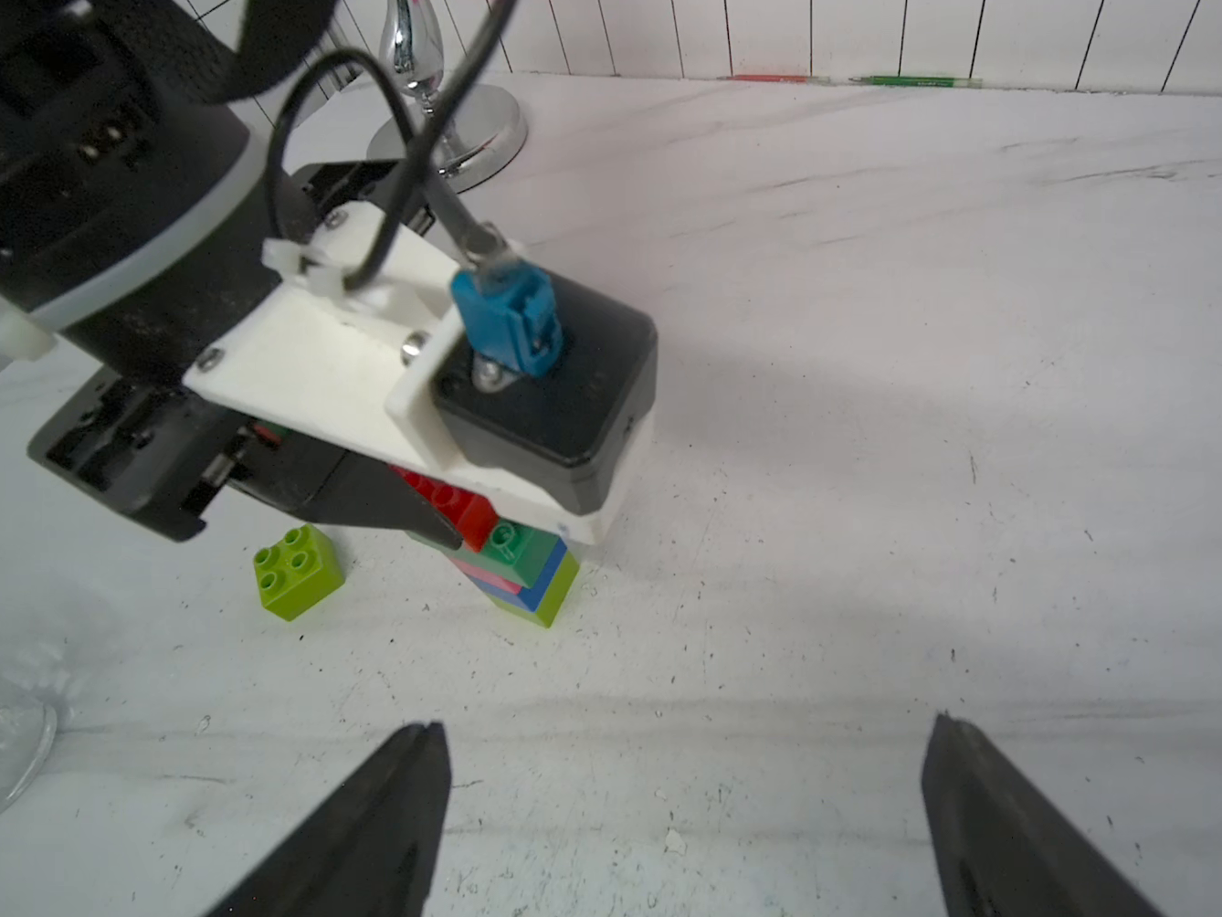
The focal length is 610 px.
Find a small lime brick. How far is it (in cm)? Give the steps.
Position in the image: (296, 563)
Edges: (276, 542), (316, 602)
Apparent size = sqrt((316 - 276)**2 + (602 - 542)**2) = 72 px
Real size ~ 3.6 cm
Depth = focal length * real size / apparent size = 610 * 3.6 / 72 = 30.5 cm
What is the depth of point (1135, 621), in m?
0.244
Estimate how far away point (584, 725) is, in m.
0.259
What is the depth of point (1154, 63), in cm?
44.7
